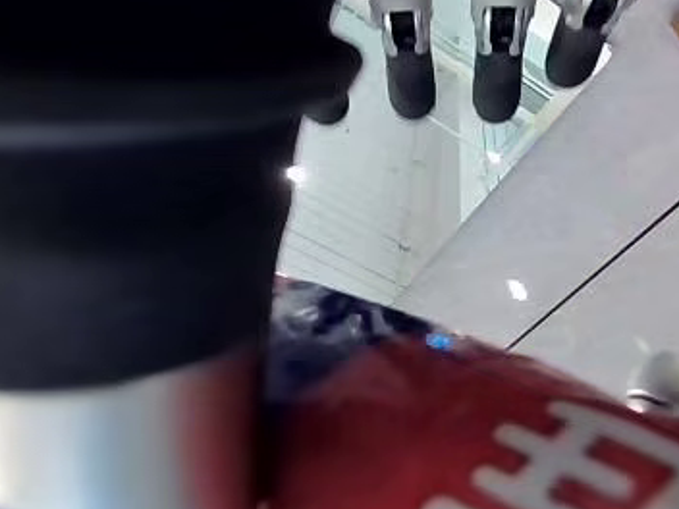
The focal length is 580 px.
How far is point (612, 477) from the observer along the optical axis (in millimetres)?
63

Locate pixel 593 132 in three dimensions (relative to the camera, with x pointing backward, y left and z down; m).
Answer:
(-0.527, -0.242, -0.118)

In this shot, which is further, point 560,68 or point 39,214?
point 560,68

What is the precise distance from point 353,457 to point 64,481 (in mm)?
32

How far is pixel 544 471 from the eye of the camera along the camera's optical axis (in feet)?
0.216

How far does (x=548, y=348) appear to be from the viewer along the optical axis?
740 mm

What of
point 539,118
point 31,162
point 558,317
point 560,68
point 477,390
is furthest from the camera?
point 558,317

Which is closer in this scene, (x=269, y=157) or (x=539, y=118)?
(x=269, y=157)

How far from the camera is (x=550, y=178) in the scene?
583 millimetres

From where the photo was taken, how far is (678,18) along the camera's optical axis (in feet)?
1.407

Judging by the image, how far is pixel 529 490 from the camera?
6.5 centimetres

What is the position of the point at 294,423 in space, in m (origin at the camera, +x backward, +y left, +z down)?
(-0.084, 0.006, 0.023)

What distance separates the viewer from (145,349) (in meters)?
0.064

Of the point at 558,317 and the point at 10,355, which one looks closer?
the point at 10,355

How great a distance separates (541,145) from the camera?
0.565 metres

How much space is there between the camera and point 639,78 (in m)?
0.476

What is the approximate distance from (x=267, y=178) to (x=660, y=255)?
61.0 centimetres

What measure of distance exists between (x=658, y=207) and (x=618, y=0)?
47.2 cm

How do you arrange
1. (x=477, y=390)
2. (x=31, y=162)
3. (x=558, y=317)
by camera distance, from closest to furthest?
(x=31, y=162) → (x=477, y=390) → (x=558, y=317)

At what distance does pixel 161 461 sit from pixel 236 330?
0.66 inches

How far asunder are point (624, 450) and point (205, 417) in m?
0.049

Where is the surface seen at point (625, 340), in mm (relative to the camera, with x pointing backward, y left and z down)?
(-669, -345, 105)

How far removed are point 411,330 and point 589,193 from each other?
0.532 metres
